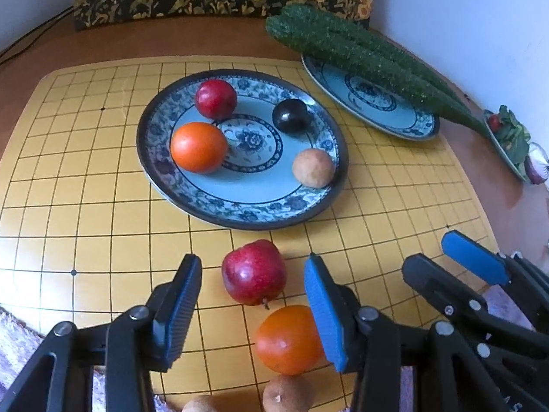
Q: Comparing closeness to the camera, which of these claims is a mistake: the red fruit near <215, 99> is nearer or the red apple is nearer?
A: The red fruit is nearer.
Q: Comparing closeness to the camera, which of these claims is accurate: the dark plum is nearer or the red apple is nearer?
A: The red apple is nearer.
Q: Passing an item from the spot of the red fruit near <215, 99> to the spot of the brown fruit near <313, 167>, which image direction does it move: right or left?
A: Right.
